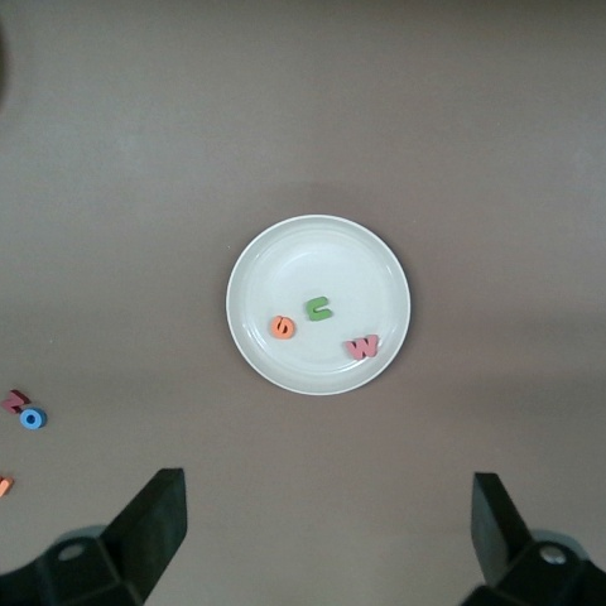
Operator: Figure out the distance from the fingertips to the plate at pixel 309,258. Reply in plain English.
Robot: Looks like 39.4 cm.
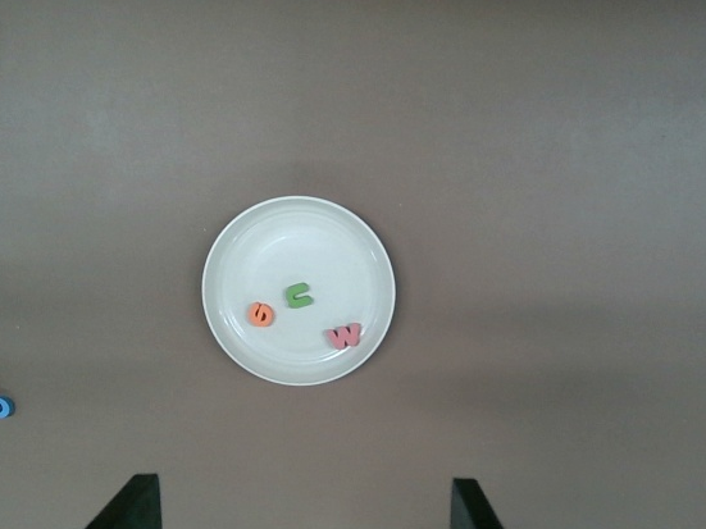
Operator: Figure out the distance from the fingertips to the plate at pixel 290,241. Reply in plain English.
Robot: Looks like 38.1 cm.
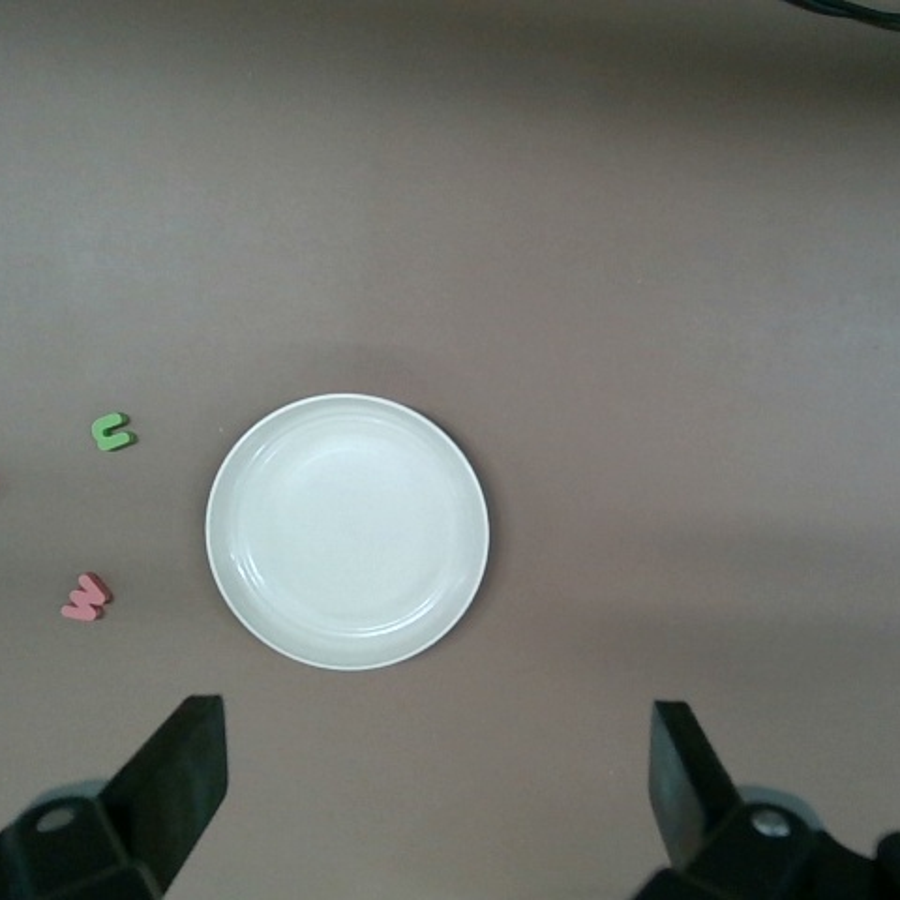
Operator: Figure out the distance from the fingertips to the plate at pixel 347,510. Reply in plain English.
Robot: Looks like 37.7 cm.
